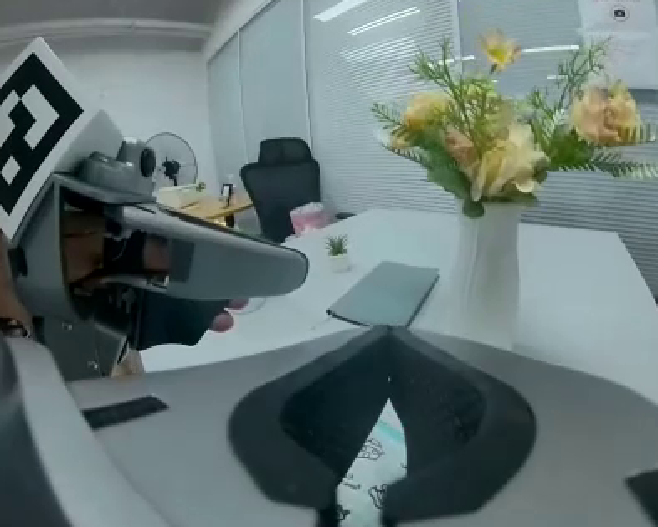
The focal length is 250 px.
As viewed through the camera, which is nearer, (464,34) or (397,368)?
(397,368)

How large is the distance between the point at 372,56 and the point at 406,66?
0.230 metres

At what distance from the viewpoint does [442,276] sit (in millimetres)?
517

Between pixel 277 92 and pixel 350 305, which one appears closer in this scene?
pixel 350 305

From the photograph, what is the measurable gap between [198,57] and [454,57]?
3.265m

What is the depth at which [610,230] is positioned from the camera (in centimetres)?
59.3

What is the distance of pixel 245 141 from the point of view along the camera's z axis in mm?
2265

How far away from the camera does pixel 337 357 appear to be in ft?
0.296

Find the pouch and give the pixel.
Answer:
[369,475]

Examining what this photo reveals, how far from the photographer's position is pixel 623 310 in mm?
262

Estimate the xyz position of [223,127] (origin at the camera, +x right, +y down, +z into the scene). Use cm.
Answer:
(-123.4, -141.2, 254.1)

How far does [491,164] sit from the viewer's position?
0.151 m

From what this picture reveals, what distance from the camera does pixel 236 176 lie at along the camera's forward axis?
8.599ft

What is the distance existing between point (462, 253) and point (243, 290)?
212 millimetres

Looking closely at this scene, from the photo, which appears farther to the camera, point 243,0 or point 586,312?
point 243,0

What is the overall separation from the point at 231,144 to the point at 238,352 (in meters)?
2.639

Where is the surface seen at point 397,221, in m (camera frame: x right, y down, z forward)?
(0.251, -0.151, 0.904)

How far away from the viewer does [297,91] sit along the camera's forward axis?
1.535 meters
